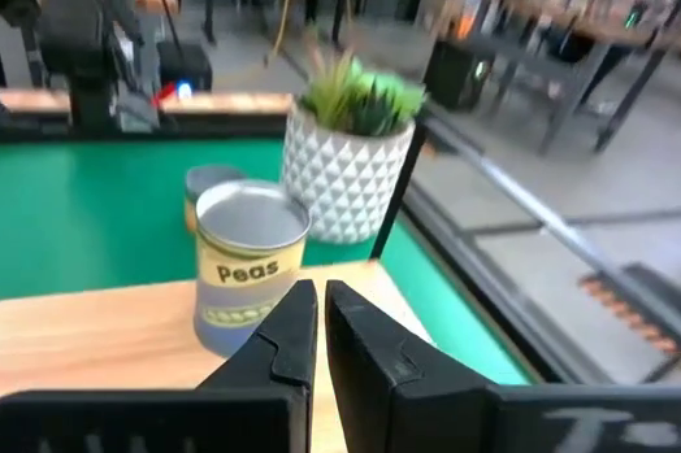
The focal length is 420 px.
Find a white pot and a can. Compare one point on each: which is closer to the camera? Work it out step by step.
White pot: at (341, 168), depth ≈ 40.5 cm
Can: at (255, 221), depth ≈ 24.1 cm
Comparison: 24.1 < 40.5
Closer to the camera: can
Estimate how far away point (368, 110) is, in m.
0.397
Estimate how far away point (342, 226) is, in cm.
44.5
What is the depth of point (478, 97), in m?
3.411
